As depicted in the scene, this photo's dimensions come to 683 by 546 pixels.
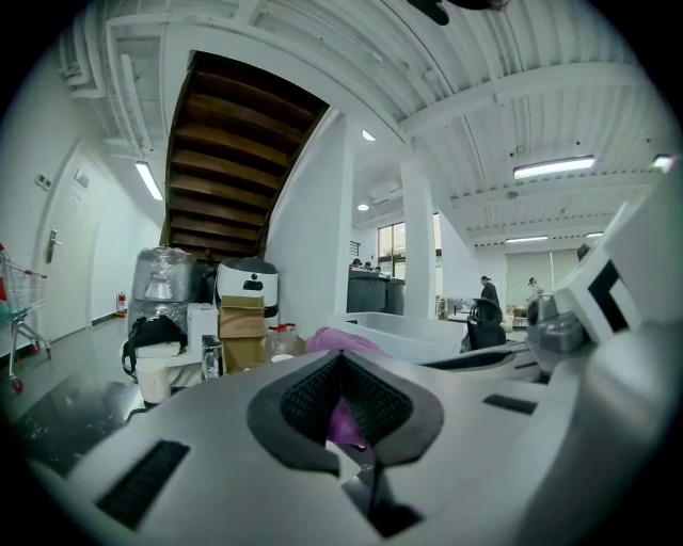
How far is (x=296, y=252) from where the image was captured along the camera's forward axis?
4.665 feet

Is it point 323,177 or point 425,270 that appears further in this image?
point 425,270

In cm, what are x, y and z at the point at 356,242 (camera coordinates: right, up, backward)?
(72.9, 131.5, -703.7)

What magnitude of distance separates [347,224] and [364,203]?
6.54m

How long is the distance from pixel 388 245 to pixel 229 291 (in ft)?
23.16

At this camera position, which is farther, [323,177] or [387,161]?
[387,161]

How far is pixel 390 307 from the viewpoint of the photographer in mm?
1742

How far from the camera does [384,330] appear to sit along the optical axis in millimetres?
600

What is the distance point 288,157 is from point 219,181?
0.80 m

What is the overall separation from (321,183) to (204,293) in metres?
1.81

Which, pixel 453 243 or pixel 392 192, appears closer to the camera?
pixel 453 243

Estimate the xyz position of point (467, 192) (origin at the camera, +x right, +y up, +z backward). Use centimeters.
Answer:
(223.2, 140.1, -221.5)

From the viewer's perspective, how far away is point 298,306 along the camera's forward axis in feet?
4.17

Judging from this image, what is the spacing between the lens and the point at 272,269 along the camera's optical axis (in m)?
1.42

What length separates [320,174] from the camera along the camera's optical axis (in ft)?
4.11

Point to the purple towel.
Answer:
[344, 418]

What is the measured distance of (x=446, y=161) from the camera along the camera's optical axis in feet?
5.54

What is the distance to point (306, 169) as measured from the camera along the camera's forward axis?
1527 mm
